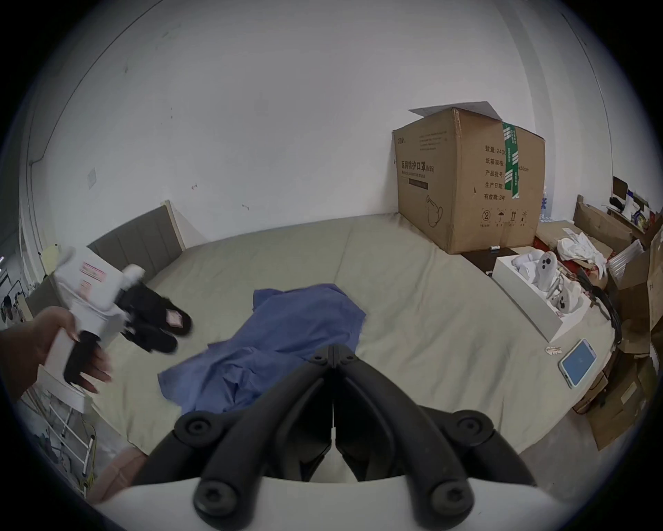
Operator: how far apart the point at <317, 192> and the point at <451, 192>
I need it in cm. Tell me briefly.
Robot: Estimated: 74.7 centimeters.
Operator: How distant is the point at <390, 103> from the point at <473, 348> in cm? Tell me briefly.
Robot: Looks like 120.9 centimeters.
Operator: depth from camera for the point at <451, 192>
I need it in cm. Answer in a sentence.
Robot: It's roughly 53.6 centimeters from the lens.
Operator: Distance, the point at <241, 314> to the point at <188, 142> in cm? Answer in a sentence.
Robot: I'd say 118.5 centimeters.
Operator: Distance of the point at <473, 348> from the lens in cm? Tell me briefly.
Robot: Around 28.7 centimeters.
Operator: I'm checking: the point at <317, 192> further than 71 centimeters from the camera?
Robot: Yep.
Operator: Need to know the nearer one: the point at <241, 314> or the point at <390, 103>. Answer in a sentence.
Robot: The nearer one is the point at <241, 314>.
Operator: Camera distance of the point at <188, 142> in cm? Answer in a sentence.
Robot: I'd estimate 85.6 centimeters.
